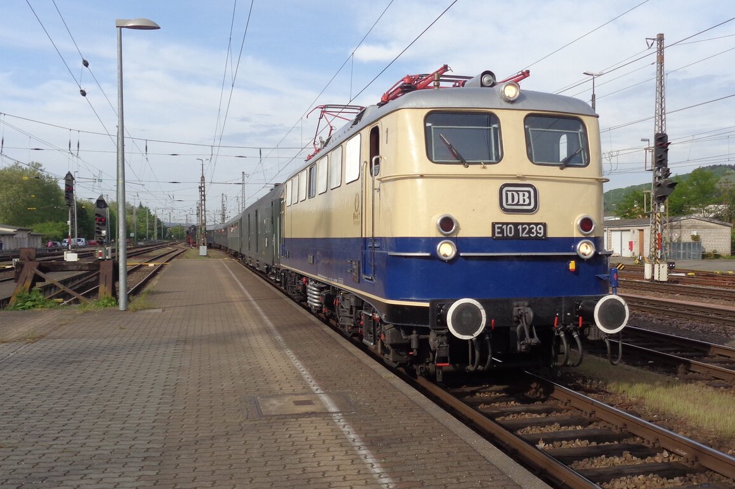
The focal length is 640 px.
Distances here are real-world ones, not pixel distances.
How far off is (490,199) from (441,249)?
0.78 metres

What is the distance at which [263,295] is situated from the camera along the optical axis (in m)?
18.6

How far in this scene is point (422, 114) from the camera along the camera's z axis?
6.85 metres

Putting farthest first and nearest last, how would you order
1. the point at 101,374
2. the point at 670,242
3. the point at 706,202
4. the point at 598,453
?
1. the point at 706,202
2. the point at 670,242
3. the point at 101,374
4. the point at 598,453

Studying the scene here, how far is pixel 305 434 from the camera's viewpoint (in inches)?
216

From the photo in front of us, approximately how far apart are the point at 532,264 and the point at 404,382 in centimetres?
197

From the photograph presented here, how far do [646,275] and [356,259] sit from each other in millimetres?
17963

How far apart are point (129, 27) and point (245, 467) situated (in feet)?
40.9

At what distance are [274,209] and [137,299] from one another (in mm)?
4981

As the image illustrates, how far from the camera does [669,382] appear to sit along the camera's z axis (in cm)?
794

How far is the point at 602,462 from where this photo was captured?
16.9 feet

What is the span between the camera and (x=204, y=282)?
23995mm

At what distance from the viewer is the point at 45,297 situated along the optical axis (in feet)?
53.6

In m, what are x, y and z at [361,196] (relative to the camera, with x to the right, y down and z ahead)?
(-0.08, -0.61, 8.12)

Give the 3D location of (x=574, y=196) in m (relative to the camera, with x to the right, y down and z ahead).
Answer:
(2.28, -0.53, 7.05)

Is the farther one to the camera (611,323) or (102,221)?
(102,221)

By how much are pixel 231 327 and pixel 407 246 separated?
631 cm

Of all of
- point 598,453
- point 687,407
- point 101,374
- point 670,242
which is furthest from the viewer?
point 670,242

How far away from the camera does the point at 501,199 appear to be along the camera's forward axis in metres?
6.82

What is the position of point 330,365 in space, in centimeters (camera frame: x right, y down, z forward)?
(-49, 158, 841)

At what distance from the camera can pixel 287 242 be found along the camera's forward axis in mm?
16009

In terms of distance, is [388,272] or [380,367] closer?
[388,272]

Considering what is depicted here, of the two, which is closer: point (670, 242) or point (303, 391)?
point (303, 391)
